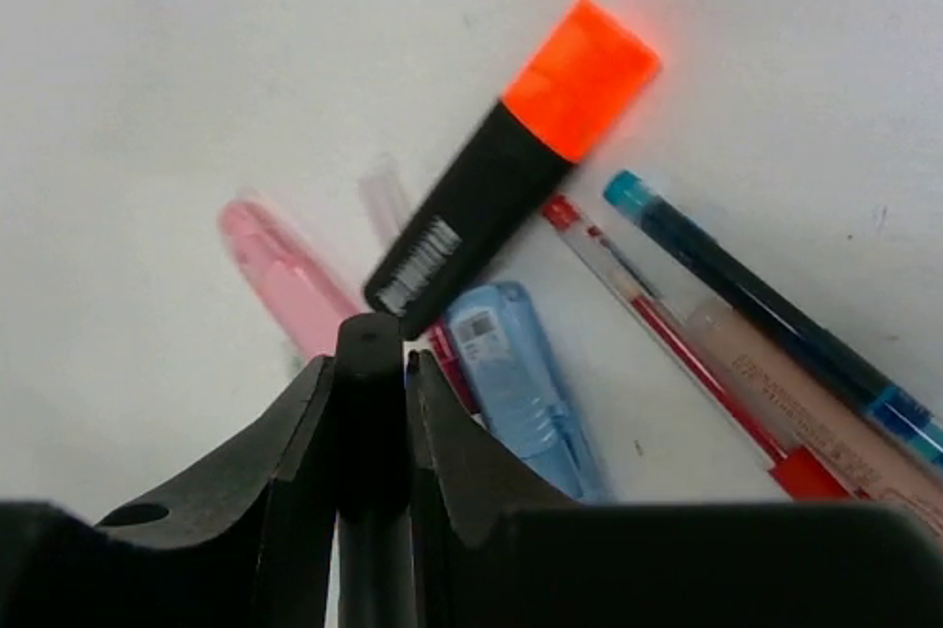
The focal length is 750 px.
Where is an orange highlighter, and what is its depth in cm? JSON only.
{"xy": [503, 173], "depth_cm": 19.4}
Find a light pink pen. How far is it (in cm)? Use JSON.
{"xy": [276, 268], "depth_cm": 27.1}
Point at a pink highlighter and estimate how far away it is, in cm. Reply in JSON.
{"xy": [370, 475], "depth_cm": 12.9}
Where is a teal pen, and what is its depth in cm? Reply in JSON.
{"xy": [778, 332], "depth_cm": 16.8}
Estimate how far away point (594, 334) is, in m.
0.20
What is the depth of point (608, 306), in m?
0.20
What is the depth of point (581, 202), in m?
0.20
